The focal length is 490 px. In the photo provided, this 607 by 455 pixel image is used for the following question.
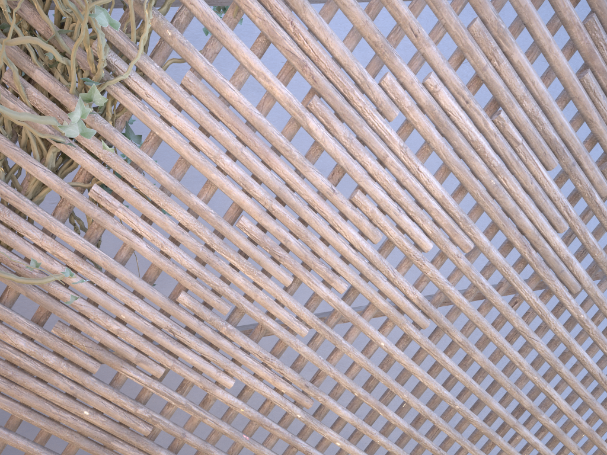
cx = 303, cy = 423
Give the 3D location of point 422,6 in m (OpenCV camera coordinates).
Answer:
(0.29, -1.01, 1.18)

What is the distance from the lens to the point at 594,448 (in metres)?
3.39

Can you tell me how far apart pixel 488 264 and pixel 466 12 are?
159cm

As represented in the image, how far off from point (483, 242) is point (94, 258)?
1.04 meters

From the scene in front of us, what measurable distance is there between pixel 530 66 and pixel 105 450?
4.88ft

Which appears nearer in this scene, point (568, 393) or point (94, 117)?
point (94, 117)

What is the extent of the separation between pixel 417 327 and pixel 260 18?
86 centimetres

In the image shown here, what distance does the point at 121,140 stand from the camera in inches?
41.9

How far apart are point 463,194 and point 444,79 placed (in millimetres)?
290

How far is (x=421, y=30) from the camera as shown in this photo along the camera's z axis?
1.14m

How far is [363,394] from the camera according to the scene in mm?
1468

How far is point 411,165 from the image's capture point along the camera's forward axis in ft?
4.12

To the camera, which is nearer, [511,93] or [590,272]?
[511,93]

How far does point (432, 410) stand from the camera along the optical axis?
1.64 m

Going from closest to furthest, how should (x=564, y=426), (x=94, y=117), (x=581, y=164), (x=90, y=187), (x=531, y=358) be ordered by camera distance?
1. (x=94, y=117)
2. (x=90, y=187)
3. (x=581, y=164)
4. (x=564, y=426)
5. (x=531, y=358)

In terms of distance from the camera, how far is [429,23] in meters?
2.23

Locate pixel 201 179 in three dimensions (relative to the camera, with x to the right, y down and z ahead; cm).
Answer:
(-49, -117, 233)

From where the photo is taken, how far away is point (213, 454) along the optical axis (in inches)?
55.5

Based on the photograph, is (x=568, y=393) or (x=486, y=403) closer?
(x=486, y=403)

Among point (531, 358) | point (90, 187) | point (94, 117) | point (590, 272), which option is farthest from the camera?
point (531, 358)

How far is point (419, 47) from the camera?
1.16 m

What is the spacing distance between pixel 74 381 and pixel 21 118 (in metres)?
0.57

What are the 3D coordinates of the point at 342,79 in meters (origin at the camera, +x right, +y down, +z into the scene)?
(0.09, -0.80, 1.13)
